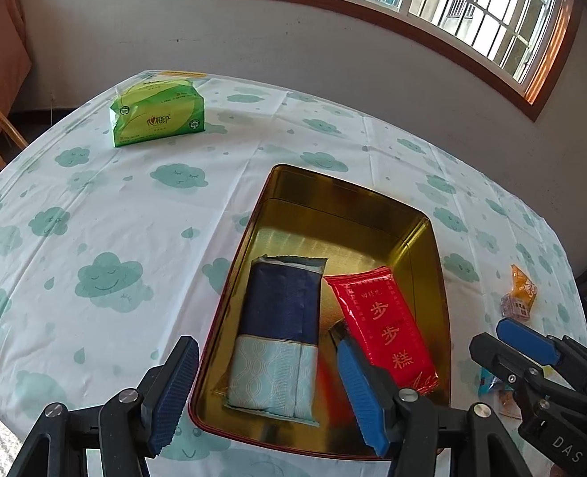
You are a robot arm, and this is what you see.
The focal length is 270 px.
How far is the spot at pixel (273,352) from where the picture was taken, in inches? 6.3 inches.
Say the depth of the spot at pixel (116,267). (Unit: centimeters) 20.7 centimeters.
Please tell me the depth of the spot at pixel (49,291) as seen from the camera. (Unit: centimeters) 17.2 centimeters.
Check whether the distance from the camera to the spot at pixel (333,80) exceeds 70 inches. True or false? False.
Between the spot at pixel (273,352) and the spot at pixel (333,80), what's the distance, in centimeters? 120.2 centimeters.
